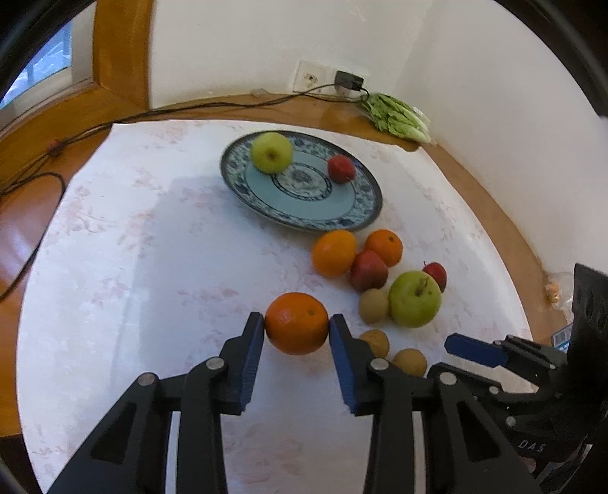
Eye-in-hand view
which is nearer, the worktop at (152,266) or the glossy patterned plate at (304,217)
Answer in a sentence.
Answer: Of the two, the worktop at (152,266) and the glossy patterned plate at (304,217), the one nearest the camera is the worktop.
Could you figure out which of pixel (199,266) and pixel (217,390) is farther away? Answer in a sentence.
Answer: Between pixel (199,266) and pixel (217,390), the greater distance from the camera belongs to pixel (199,266).
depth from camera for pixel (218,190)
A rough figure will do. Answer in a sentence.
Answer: Judging by eye, pixel (218,190) is 21 centimetres from the camera.
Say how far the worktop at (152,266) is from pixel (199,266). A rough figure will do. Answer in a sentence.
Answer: The real-world distance between the worktop at (152,266) and pixel (199,266) is approximately 4 centimetres.
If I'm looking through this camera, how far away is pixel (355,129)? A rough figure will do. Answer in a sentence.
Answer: Relative to the camera, pixel (355,129) sits at a depth of 41 centimetres.
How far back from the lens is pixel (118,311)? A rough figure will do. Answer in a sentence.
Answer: The camera depth at pixel (118,311) is 12 centimetres.
